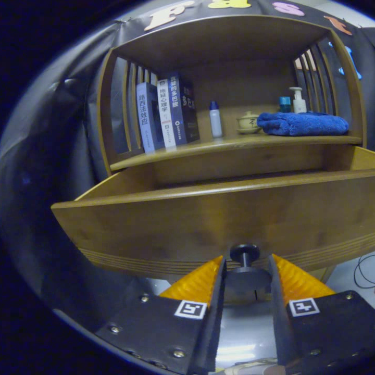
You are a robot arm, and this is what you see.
does the folded blue towel at (303, 124) sit closer to the lens than the little pale bowl at (248, 123) does
(Y/N)
Answer:
Y
how about the blue-capped container at (285, 104), is it farther than 90 centimeters from the camera
(Y/N)
Answer:
N
What's the distance from my viewpoint to the dark round knob at (244, 253)? Tell me briefly.
Answer:
Somewhere near 13.5 centimeters.
Which is at less depth: the small white bottle at (215, 119) or the spot at pixel (105, 242)? Answer in a sentence.
Answer:
The closer one is the spot at pixel (105, 242).
So how far away from us is the spot at pixel (216, 90) in this picture? Answer in a sentence.
Answer:
The spot at pixel (216, 90) sits about 53.0 centimeters away.
Quick one: depth of the spot at pixel (275, 88)? Tell me briefly.
Answer:
Around 47.1 centimeters.
20 centimeters: is the spot at pixel (176, 112) farther than that from the camera? (Y/N)
Answer:
Y
